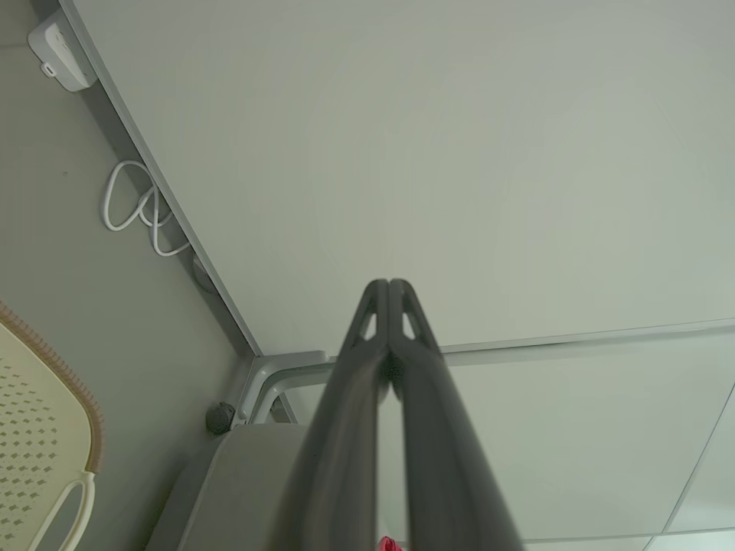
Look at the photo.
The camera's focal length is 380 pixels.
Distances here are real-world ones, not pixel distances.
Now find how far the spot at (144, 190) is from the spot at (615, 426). It comes to 1298 millimetres.
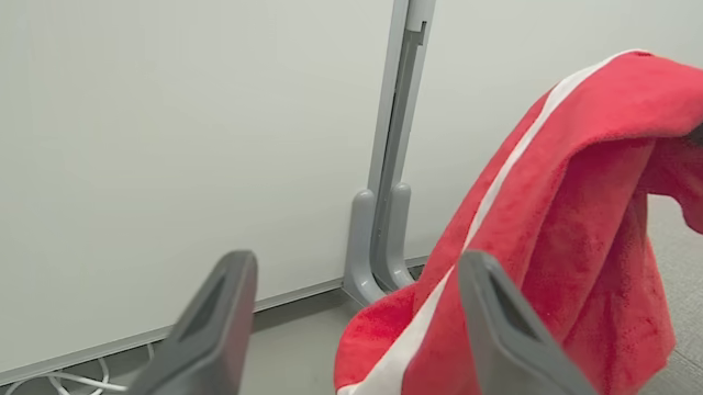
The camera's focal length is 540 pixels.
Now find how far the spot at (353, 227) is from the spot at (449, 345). It comes to 717 millimetres.
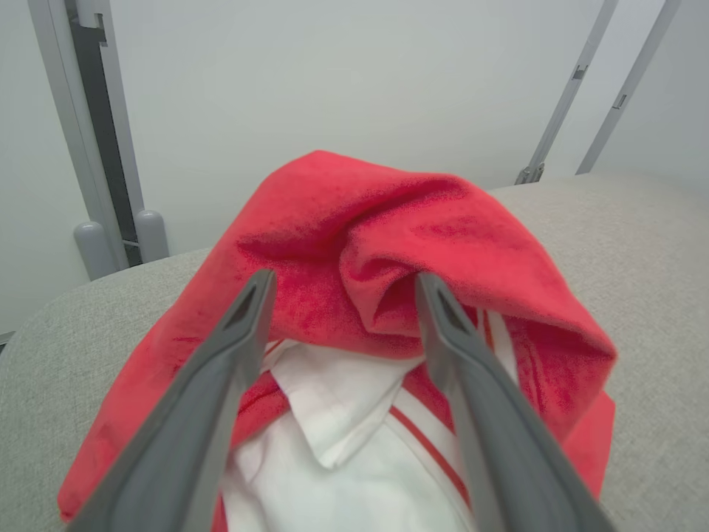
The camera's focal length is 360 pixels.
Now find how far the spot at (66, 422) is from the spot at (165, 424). It comes to 190 millimetres.
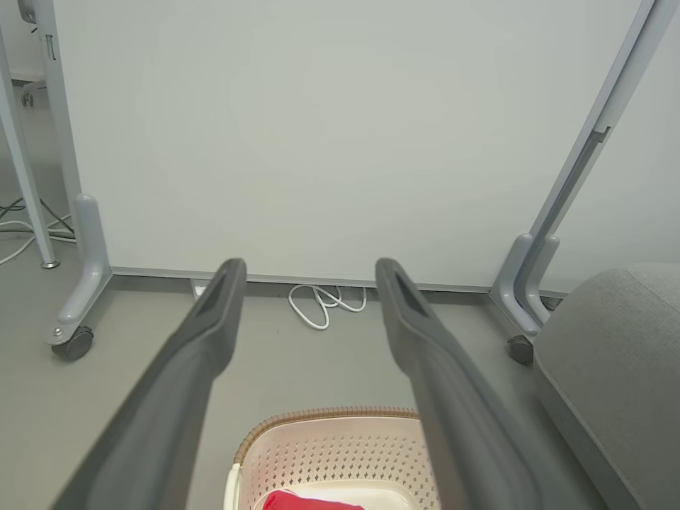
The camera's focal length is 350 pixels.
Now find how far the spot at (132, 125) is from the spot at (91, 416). It comes to 487 millimetres.
